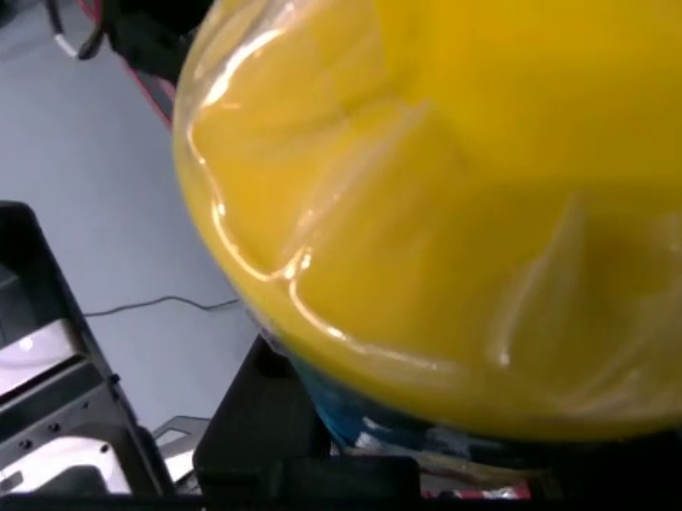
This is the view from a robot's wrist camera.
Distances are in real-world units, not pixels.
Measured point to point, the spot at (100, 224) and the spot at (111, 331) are 0.41 m apart.
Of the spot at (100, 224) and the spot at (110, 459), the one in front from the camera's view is the spot at (110, 459).
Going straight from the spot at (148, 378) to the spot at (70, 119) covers 1.19 m.
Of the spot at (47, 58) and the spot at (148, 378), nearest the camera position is the spot at (148, 378).
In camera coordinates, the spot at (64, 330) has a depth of 0.52 m.
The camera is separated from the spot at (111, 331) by 1.45 m.
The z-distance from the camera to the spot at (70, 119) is 1.94 m.
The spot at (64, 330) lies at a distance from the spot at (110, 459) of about 0.15 m.
